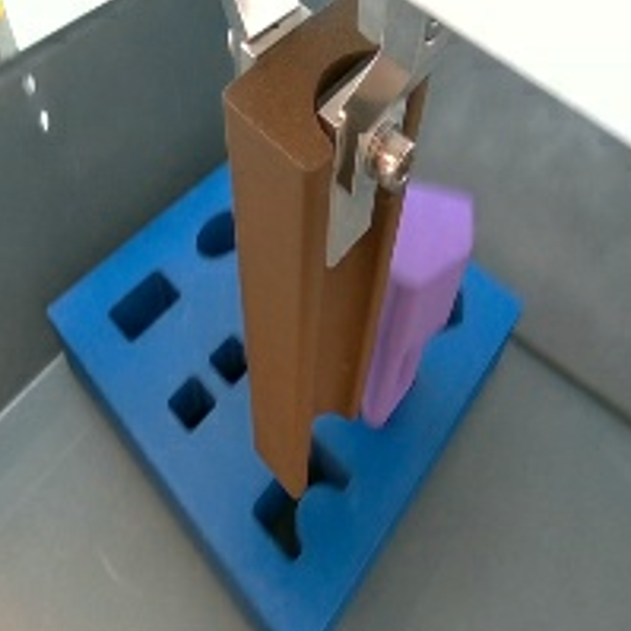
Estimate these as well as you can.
point 191,543 depth estimate: 30.3 centimetres.
depth at point 204,239: 36.7 centimetres.
point 619,334 distance from lens: 36.0 centimetres.
point 255,226 range from camera: 12.7 centimetres.
camera-to-point 137,125 distance: 36.9 centimetres.
point 340,144 or point 480,546 nearer camera: Point 340,144.
